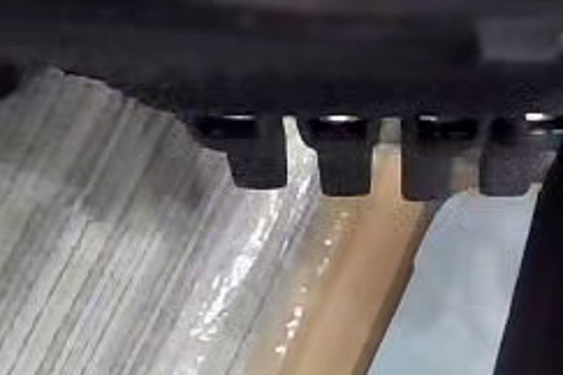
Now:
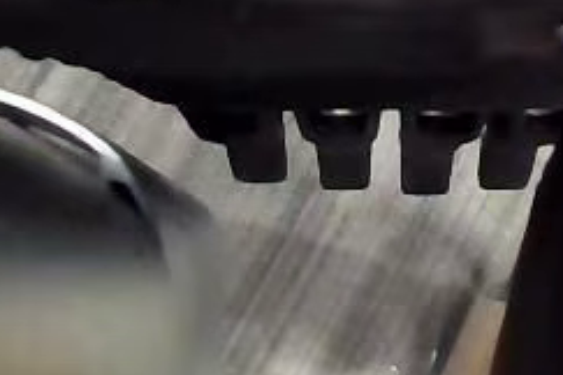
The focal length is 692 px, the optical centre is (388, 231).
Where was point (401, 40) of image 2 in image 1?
on the gripper
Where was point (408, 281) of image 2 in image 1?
hidden
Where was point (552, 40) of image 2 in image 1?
on the gripper
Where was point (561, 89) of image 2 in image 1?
on the gripper
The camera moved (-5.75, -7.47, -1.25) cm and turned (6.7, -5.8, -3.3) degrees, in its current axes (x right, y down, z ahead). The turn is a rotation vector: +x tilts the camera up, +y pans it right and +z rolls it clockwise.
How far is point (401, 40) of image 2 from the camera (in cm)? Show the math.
In image 1: it moves with the camera, so can't triangulate
Depth by eye ≈ 6.1 cm
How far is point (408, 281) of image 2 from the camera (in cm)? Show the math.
In image 1: hidden, so can't triangulate
Depth by eye ≈ 66.6 cm
